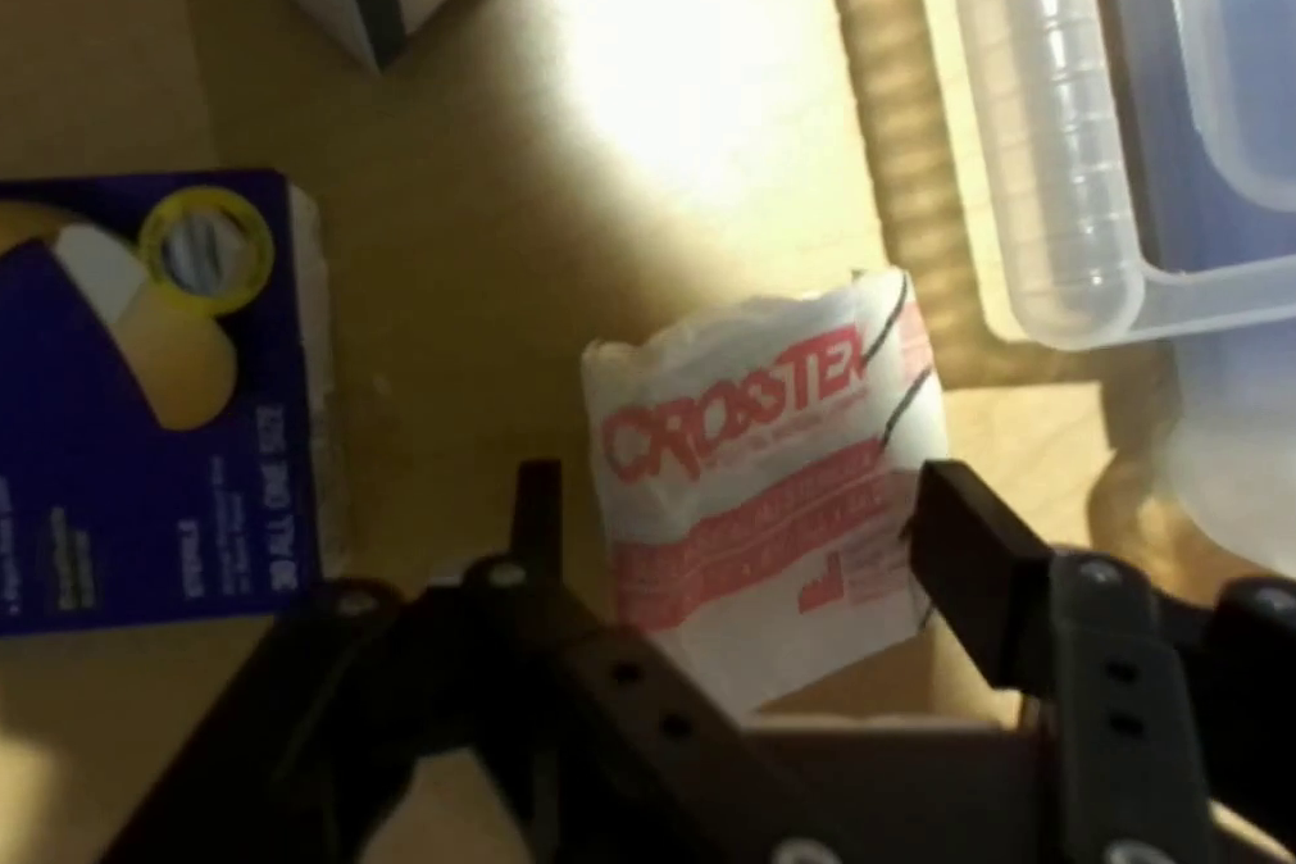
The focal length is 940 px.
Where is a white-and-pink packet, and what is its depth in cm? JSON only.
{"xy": [762, 428], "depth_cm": 15.6}
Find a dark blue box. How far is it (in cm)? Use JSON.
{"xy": [19, 417], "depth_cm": 14.4}
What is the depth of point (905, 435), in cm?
16.8
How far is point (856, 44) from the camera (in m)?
0.185
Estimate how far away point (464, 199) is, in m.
0.180
